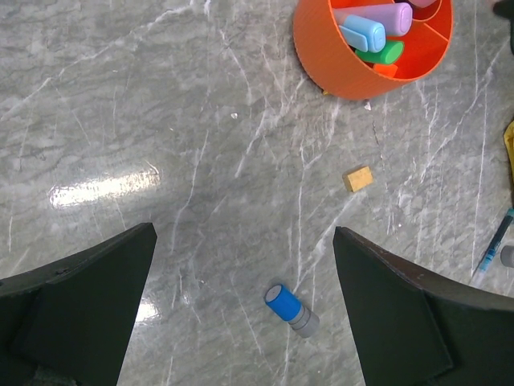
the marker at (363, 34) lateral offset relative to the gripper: Right by 90 mm.
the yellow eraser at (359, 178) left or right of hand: Right.
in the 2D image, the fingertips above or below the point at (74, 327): Above.
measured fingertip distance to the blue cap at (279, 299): 202 mm.
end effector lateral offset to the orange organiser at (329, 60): Right by 75 mm.
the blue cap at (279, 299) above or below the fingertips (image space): Below.
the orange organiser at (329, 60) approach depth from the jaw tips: 216 mm.
